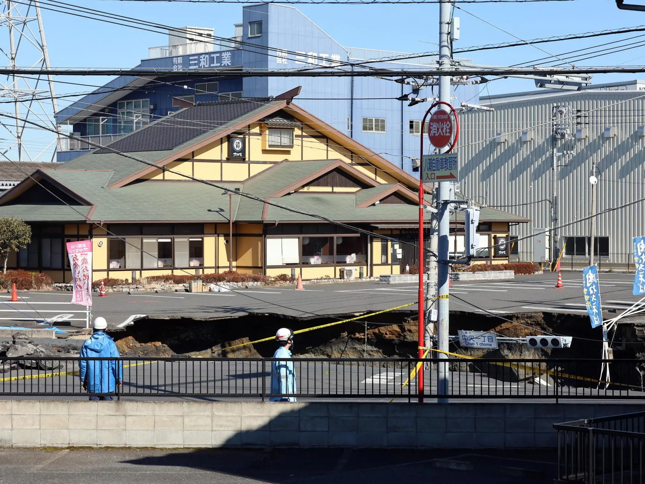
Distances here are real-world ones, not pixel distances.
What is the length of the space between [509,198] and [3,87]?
115ft

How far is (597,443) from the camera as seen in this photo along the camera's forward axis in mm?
9189

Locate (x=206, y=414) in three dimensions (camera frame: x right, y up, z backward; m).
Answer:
(-1.65, -2.46, -11.36)

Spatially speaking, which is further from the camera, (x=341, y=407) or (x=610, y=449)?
(x=341, y=407)

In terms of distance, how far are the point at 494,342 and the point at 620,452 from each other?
644 cm

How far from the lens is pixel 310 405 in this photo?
1138cm

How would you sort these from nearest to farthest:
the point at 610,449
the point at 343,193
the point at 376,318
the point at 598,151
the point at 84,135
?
the point at 610,449 < the point at 376,318 < the point at 343,193 < the point at 598,151 < the point at 84,135

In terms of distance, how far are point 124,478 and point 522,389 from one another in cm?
930

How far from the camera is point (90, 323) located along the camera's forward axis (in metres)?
23.3

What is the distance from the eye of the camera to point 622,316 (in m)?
22.9

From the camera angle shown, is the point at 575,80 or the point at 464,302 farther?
the point at 464,302

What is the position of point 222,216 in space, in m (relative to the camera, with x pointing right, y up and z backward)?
(-4.61, 1.17, -36.79)

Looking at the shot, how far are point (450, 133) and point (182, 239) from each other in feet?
80.6

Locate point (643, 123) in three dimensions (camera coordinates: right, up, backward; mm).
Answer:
(18726, 6937, -47227)

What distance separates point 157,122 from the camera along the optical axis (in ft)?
146

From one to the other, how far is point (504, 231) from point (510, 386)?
35922 mm

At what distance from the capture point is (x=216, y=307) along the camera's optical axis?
88.1ft

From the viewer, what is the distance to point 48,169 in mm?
35947

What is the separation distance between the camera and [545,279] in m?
40.3

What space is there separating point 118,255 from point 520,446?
25.9 metres

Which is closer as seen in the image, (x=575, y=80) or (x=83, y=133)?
(x=575, y=80)

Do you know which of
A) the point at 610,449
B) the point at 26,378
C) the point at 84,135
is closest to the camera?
the point at 610,449

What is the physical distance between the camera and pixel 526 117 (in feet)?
173
